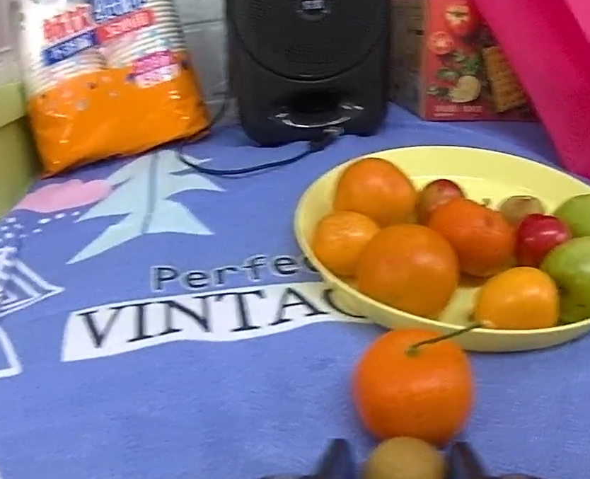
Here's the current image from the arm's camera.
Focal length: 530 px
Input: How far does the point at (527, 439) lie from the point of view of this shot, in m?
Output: I'd estimate 0.157 m.
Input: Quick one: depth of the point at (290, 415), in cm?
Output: I'd say 17.8 cm.
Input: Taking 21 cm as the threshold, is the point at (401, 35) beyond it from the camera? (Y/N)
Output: Y
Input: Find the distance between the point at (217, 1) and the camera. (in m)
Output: The camera is 0.473 m from the point at (217, 1).
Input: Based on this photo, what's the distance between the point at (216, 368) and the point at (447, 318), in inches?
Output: My estimate is 3.9 in.
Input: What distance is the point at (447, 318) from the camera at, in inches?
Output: Maybe 8.5 in.
